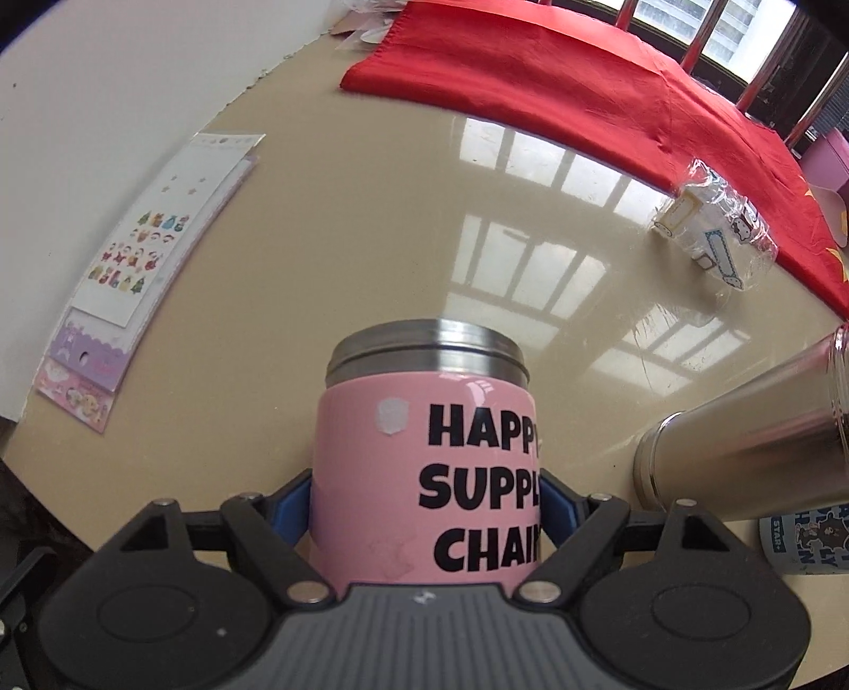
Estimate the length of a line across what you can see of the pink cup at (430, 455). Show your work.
Physical size ≈ 6.6 cm
Opposite edges: (314, 456), (538, 455)
Size in the image = √((538 − 314)² + (456 − 455)²) = 224 px
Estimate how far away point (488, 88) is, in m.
0.290
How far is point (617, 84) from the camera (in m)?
0.297
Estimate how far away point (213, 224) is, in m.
0.228
